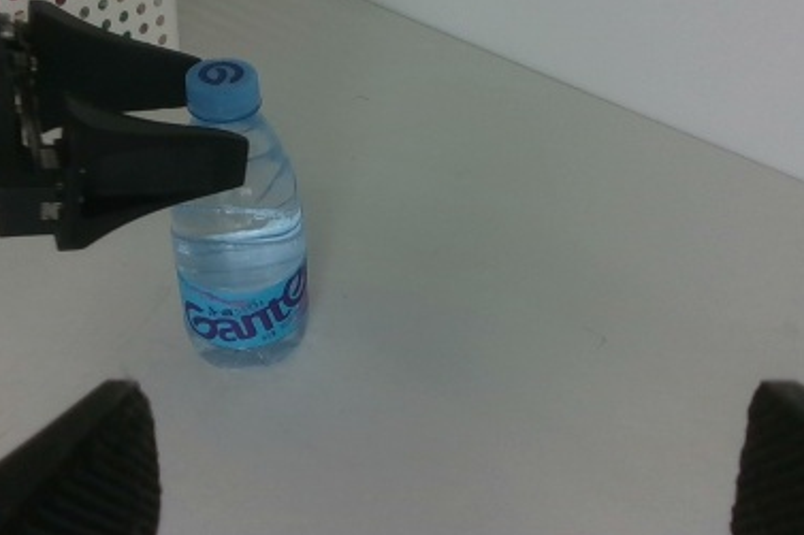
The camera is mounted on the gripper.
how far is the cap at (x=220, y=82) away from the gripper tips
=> 31.5 cm
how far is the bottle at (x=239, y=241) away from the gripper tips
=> 33.1 cm
